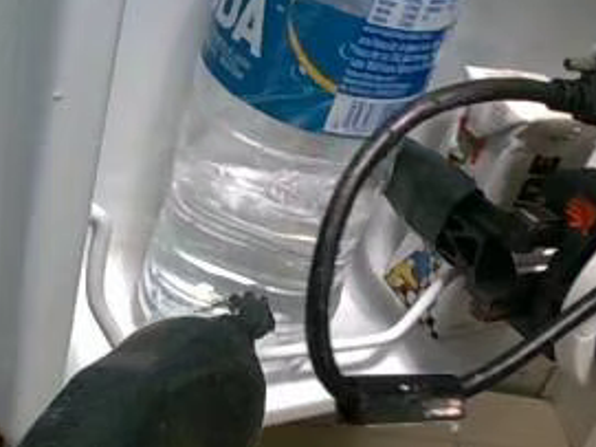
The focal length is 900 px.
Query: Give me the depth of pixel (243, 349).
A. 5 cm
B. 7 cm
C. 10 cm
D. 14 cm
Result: C
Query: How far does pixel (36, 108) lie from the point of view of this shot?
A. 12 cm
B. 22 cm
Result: B
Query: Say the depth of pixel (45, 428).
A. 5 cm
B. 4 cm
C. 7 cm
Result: C
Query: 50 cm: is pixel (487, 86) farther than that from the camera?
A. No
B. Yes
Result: A
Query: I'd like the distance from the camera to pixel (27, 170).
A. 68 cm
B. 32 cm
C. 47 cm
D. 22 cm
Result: D
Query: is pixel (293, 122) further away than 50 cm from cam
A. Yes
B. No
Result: B
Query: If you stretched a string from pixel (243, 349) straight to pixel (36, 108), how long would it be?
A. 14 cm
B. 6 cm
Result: A
